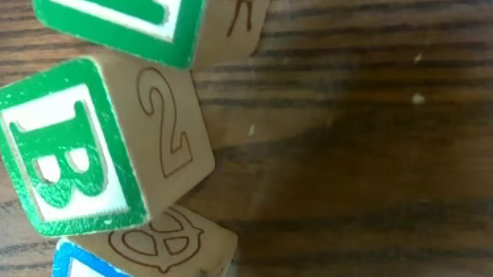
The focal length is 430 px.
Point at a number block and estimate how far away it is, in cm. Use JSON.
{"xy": [173, 12], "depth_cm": 6.0}
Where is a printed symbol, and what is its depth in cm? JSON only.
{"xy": [157, 246], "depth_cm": 9.3}
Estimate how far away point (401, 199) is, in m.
0.09
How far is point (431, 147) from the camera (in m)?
0.08
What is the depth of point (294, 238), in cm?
9.8
